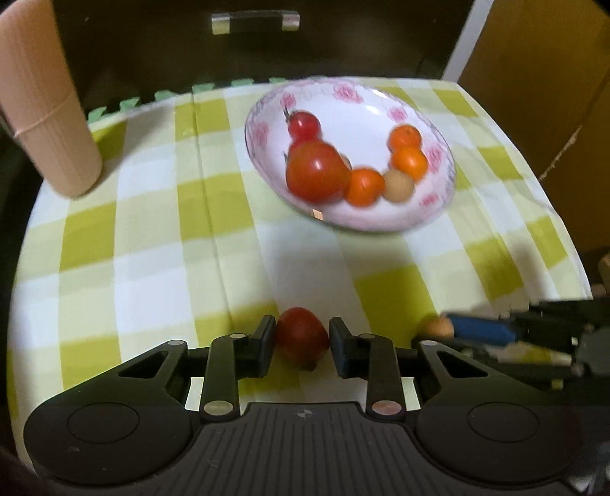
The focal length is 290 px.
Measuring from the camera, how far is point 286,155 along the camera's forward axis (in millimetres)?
226

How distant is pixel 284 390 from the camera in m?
0.16

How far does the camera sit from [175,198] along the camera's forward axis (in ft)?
0.68

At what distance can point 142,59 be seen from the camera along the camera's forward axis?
217 millimetres

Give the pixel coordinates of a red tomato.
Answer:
[300,336]

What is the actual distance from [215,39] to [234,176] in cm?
17.1

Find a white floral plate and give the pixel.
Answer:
[381,217]

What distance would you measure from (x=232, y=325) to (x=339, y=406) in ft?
0.41

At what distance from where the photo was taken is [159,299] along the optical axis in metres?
0.17

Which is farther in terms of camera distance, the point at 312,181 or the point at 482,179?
the point at 482,179

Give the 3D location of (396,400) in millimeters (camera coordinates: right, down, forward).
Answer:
(23, 36, 63)

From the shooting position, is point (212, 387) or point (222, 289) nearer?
point (212, 387)

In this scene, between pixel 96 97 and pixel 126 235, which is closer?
pixel 126 235

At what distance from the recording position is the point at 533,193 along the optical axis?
0.27m

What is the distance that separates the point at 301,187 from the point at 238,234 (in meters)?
0.06

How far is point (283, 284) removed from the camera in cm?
19.0

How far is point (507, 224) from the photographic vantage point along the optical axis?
24.2cm

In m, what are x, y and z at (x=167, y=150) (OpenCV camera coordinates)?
(-0.125, -0.098, 0.228)

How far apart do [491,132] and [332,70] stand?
0.759 feet
